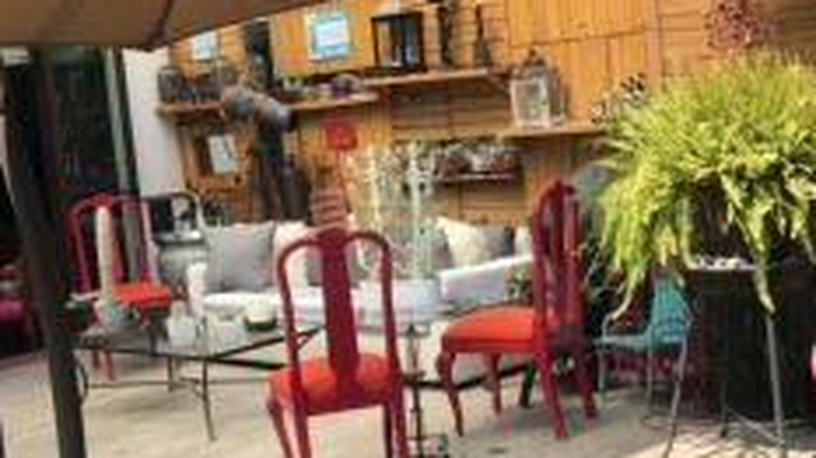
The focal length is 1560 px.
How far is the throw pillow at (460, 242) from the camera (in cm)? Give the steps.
Edges: (439, 219), (489, 258)
Physical span ~ 36.6 cm
Span in pixels = sqrt((489 - 439)**2 + (258 - 219)**2) = 63 px
Distance from the camera = focal length * physical span / span in pixels = 1560 * 36.6 / 63 = 906.3 cm
